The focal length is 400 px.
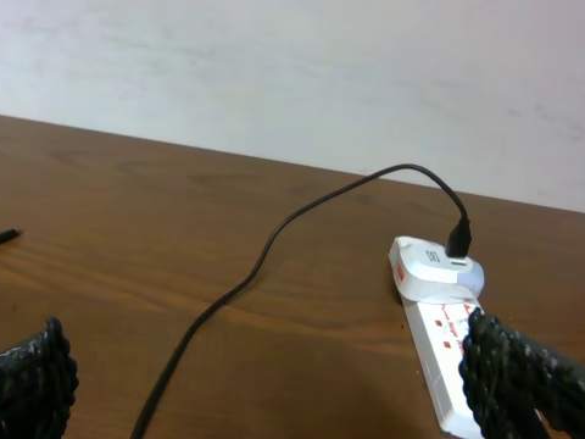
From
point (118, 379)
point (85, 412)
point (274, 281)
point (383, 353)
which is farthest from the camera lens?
point (274, 281)

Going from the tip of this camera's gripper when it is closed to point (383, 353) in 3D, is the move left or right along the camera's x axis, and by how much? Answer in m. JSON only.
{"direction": "right", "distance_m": 0.078}

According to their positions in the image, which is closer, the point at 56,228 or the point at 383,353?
the point at 383,353

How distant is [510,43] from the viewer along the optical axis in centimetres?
53.1

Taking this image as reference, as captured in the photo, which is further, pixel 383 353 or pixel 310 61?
pixel 310 61

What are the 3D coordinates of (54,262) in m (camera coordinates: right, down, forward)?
(-0.215, 0.039, 0.339)

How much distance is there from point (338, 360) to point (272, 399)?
62mm

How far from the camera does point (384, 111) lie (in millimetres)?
578

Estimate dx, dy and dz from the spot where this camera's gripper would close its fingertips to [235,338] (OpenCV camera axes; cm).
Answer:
(-3.6, 5.7, 20.9)

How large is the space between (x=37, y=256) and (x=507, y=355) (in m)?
0.381

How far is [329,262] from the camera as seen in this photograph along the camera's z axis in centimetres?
40.7

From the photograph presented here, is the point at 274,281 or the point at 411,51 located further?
the point at 411,51

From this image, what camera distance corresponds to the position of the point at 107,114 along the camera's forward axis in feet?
1.916

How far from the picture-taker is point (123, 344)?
0.281 meters

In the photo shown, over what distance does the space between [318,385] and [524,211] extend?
17.66 inches

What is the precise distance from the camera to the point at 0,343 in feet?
0.861

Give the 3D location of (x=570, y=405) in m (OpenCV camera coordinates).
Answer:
(0.043, 0.029, 0.065)

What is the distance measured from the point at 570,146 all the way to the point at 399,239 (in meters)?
0.387

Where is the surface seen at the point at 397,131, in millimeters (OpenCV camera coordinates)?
(153, -130, 593)

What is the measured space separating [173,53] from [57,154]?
21.3 centimetres

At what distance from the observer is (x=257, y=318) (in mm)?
325

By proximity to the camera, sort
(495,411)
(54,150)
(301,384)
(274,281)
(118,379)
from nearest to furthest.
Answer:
(495,411) → (118,379) → (301,384) → (274,281) → (54,150)

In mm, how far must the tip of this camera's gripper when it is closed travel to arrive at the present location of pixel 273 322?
235

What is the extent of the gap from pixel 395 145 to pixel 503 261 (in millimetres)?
230

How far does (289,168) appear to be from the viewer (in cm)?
58.8

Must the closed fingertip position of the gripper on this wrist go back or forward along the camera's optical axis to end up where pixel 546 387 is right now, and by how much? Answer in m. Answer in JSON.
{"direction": "back", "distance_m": 0.025}

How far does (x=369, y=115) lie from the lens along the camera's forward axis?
0.582 metres
